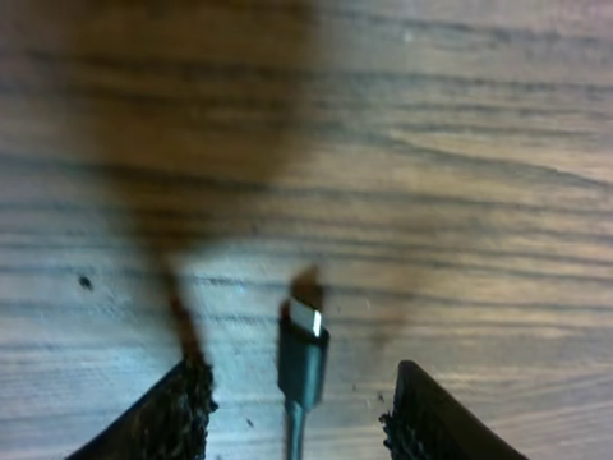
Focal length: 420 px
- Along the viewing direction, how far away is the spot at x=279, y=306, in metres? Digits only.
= 0.095
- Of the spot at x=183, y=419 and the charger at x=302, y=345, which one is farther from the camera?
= charger at x=302, y=345
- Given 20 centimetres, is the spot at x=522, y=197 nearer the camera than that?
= Yep
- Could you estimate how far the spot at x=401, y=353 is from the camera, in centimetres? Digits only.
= 11.2
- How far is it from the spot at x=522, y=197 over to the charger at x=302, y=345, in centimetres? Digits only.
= 6.1
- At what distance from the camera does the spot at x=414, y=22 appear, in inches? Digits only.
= 2.8
